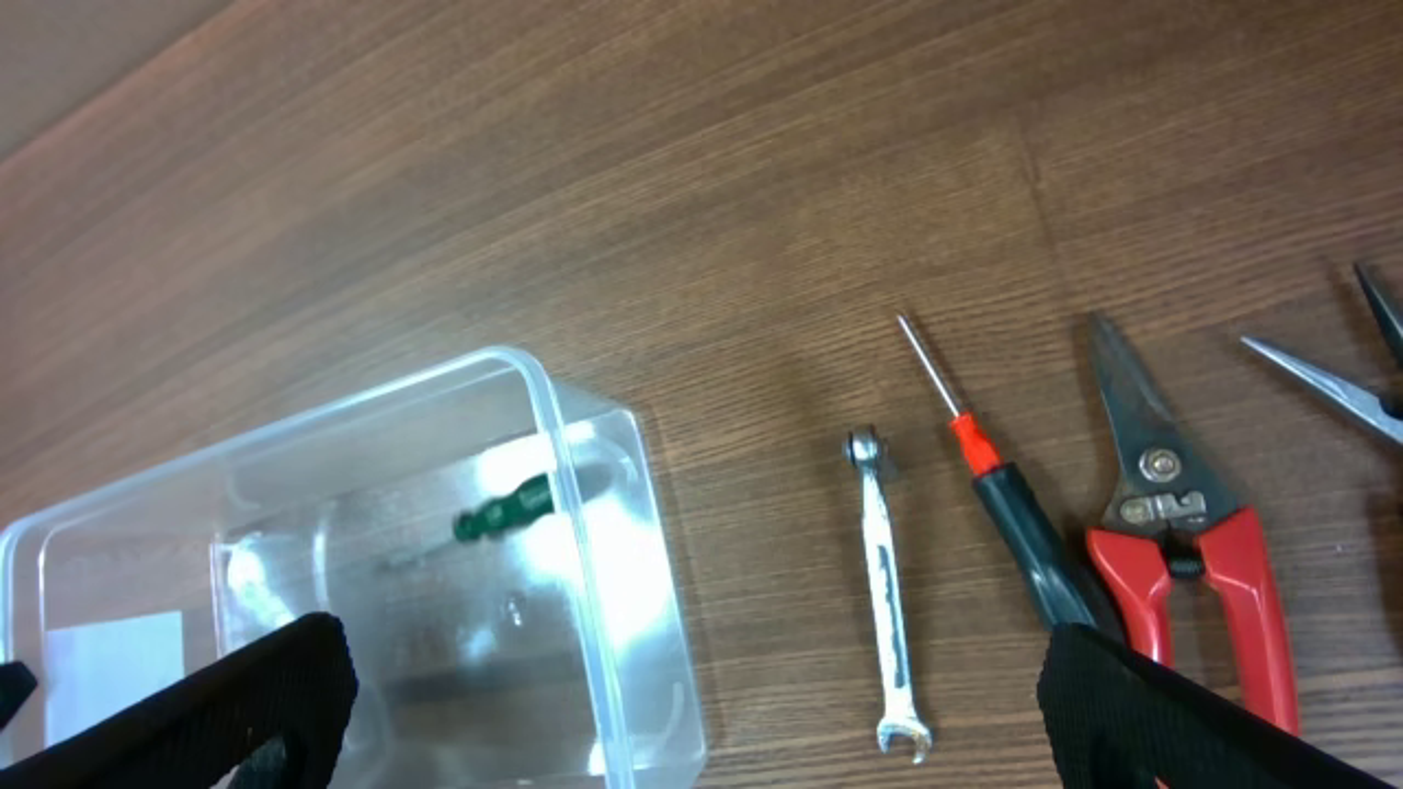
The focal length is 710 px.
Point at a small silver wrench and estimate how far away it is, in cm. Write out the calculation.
Position in the image: (899, 722)
Edge pixels: (856, 431), (904, 734)
Size in pixels = √((904 − 856)² + (734 − 431)²) = 307 px
Physical size ≈ 11.8 cm
Distance from the camera = focal length × physical size / size in pixels = 710 × 11.8 / 307 = 27.3 cm
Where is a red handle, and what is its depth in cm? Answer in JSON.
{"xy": [1239, 579], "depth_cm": 23.0}
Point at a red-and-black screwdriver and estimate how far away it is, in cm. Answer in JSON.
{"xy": [1068, 601], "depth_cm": 24.4}
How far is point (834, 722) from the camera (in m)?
0.285
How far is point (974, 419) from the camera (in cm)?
27.8
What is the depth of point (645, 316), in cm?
33.6
